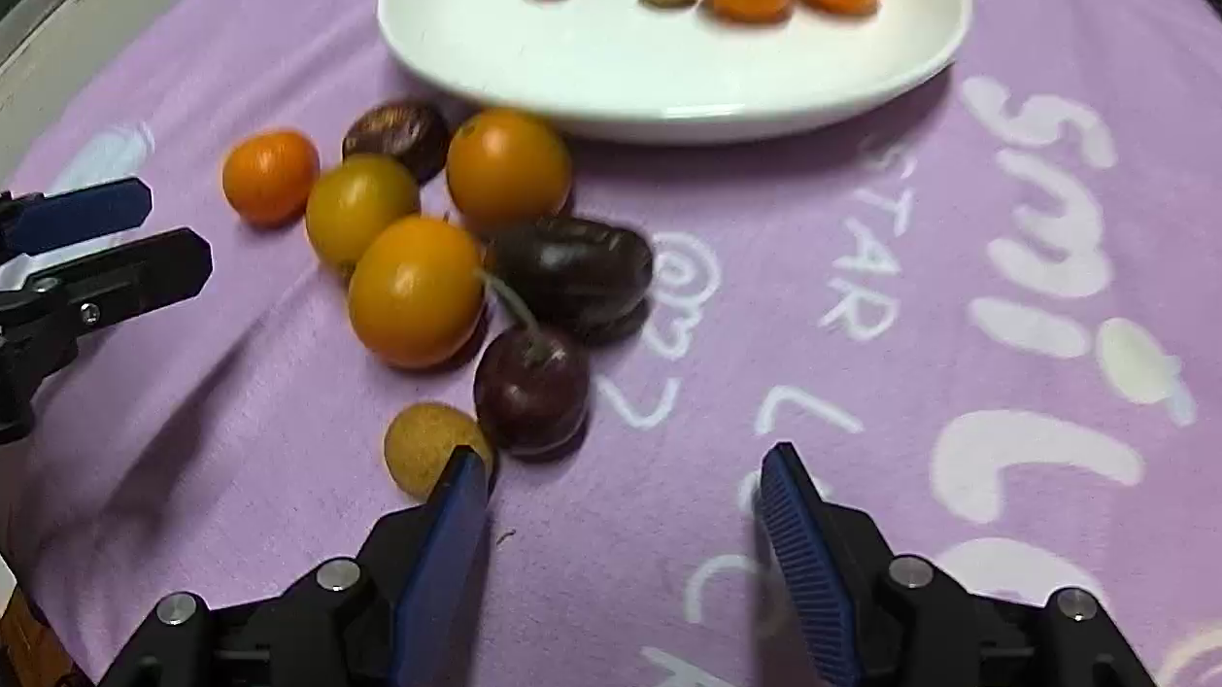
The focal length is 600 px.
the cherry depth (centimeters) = 12.9
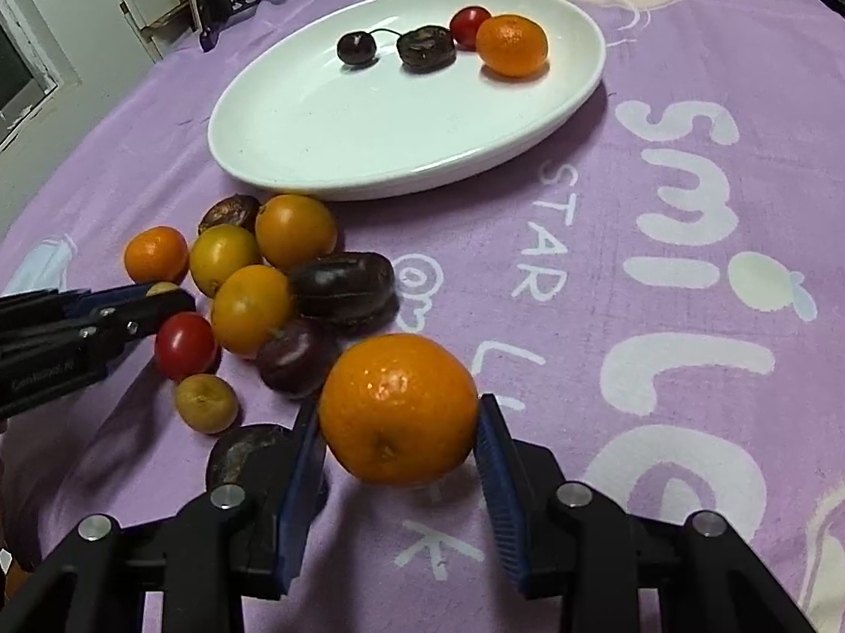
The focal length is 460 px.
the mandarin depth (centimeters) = 10.1
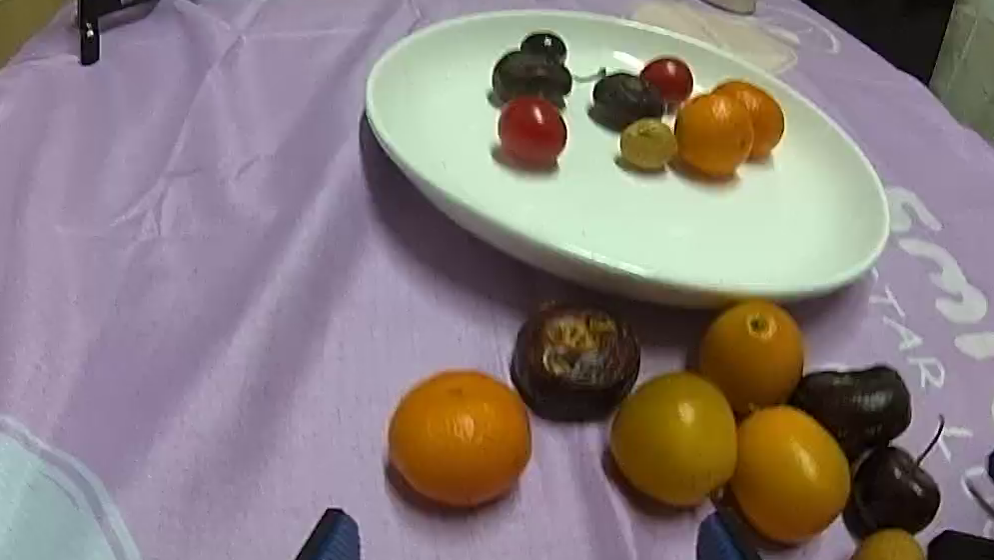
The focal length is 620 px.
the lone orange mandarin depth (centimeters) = 15.0
